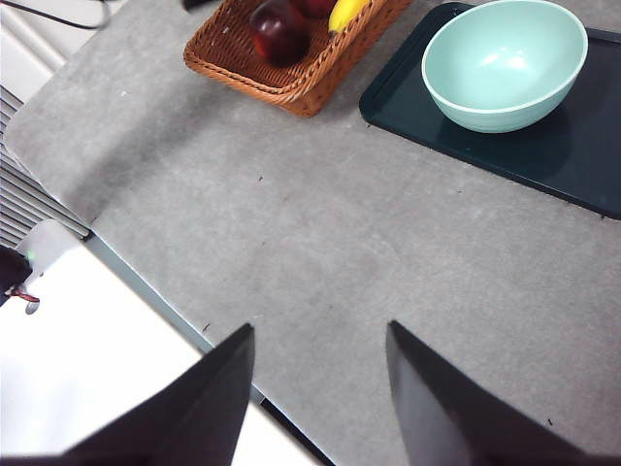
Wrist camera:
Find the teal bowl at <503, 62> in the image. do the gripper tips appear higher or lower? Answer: Lower.
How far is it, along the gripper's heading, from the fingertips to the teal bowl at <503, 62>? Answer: 32 cm.
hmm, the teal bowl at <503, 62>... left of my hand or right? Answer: Right.
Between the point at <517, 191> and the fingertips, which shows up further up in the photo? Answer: The point at <517, 191>.
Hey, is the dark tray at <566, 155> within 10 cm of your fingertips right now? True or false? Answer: False.
